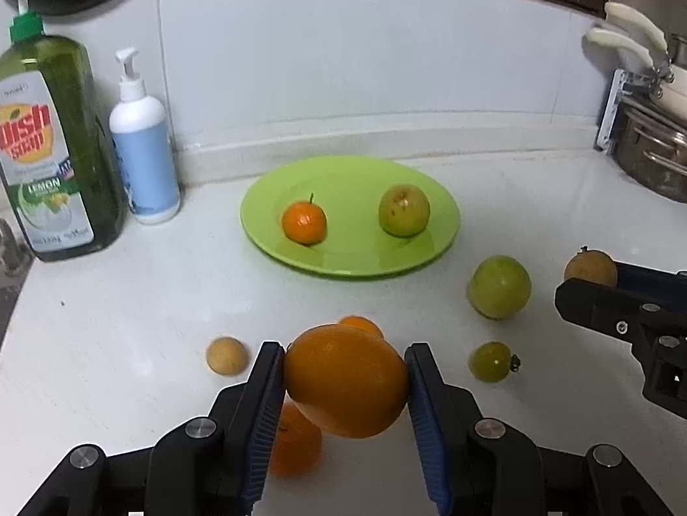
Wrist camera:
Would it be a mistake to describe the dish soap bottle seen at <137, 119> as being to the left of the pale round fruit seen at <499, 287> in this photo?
no

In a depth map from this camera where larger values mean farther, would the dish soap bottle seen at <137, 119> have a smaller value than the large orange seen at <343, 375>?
no

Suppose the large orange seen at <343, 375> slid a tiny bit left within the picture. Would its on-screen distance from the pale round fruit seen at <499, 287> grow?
yes

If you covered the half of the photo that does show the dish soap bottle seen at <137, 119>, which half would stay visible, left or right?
right

